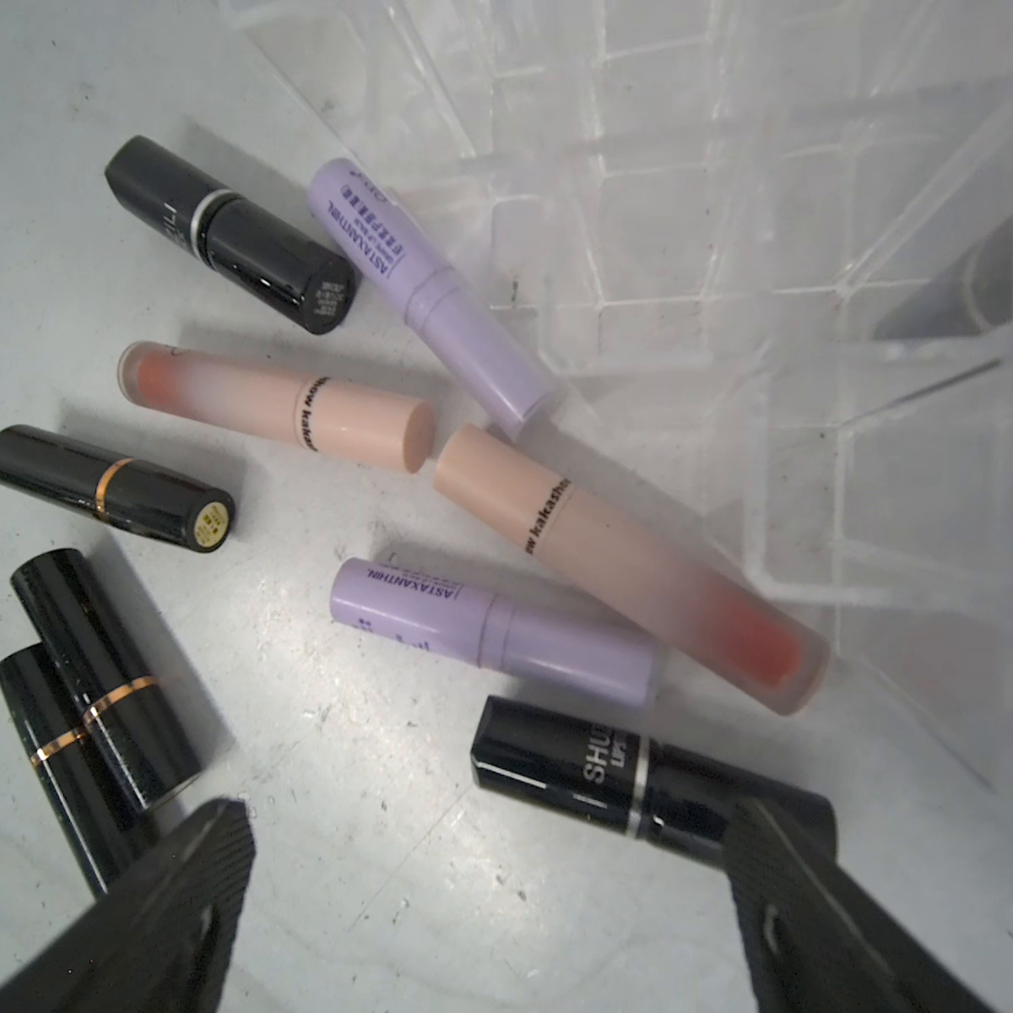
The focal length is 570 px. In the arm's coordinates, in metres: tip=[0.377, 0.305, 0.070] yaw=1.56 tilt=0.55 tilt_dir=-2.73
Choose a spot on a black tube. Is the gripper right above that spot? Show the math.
Black tube: pixel (612, 771)
Where the gripper would land: (527, 751)
Offset right in the picture ≈ 0.019 m
Offset up in the picture ≈ -0.004 m
Picture right, in the arm's axes = (cos(yaw), sin(yaw)) = (cos(1.56), sin(1.56)) = (0.011, 1.000)
Picture up, in the arm's axes = (-sin(yaw), cos(yaw)) = (-1.000, 0.011)
Move = offset right · picture right + offset up · picture up = 0.019 · (0.011, 1.000) + (-0.004) · (-1.000, 0.011) = (0.004, 0.019) m
New position = tip + move = (0.377, 0.305) + (0.004, 0.019) = (0.381, 0.324) m
Length of the move = √(0.004² + 0.019²) = 0.019 m
Lined up (within 0.02 m)? 0.019 < 0.02, so yes
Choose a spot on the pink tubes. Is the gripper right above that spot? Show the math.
Pink tubes: pixel (306, 414)
Where the gripper would land: (527, 751)
Offset right in the picture ≈ -0.058 m
Offset up in the picture ≈ 0.074 m
Picture right, in the arm's axes = (cos(yaw), sin(yaw)) = (cos(1.56), sin(1.56)) = (0.011, 1.000)
Picture up, in the arm's axes = (-sin(yaw), cos(yaw)) = (-1.000, 0.011)
Move = offset right · picture right + offset up · picture up = -0.058 · (0.011, 1.000) + 0.074 · (-1.000, 0.011) = (-0.075, -0.057) m
New position = tip + move = (0.377, 0.305) + (-0.075, -0.057) = (0.302, 0.248) m
Length of the move = √((-0.075)² + (-0.057)²) = 0.094 m
Lined up (within 0.02 m)? 0.094 ≥ 0.02, so no
